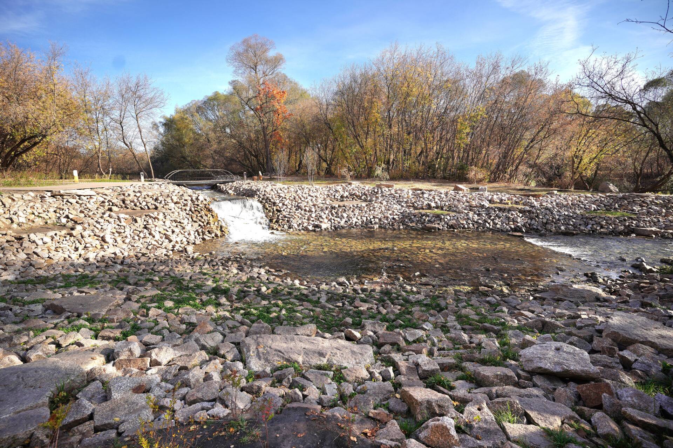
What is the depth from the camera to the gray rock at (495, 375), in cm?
231.1
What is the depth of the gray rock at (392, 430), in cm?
180.3
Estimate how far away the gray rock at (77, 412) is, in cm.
183.4
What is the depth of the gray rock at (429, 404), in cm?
194.3
